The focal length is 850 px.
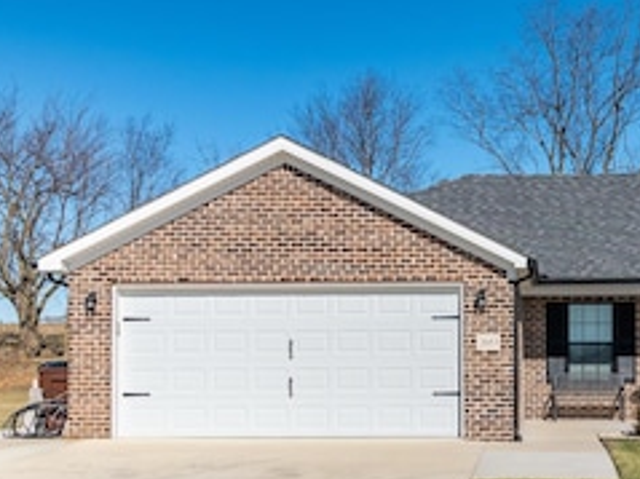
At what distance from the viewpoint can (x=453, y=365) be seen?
1340 centimetres

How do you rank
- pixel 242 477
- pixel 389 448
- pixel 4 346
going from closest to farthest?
pixel 242 477
pixel 389 448
pixel 4 346

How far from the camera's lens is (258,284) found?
14.2 meters

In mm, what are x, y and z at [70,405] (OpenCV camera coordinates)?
(-3843, 2698, 14658)

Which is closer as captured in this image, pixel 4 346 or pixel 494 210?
pixel 494 210

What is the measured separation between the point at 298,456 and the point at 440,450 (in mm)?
2011

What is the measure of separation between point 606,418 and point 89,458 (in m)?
9.32

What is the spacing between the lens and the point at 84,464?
12.0 meters

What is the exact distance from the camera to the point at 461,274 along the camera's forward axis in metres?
13.4

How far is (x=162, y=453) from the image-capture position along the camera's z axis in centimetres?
1275

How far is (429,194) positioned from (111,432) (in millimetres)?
10019

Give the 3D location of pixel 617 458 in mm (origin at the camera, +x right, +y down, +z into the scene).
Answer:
(3957, 2939, 10755)

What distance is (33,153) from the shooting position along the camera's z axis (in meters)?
41.5

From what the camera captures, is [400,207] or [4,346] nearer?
[400,207]

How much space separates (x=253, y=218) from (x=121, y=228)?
80.4 inches

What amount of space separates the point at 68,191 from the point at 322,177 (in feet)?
98.4

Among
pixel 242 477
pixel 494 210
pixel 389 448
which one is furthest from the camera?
pixel 494 210

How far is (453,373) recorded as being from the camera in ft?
43.9

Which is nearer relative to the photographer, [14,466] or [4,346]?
[14,466]

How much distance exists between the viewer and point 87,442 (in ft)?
46.5

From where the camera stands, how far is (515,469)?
404 inches

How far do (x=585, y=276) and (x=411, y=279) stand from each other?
13.8 ft

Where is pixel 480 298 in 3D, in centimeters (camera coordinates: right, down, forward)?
(253, 91, 1329)
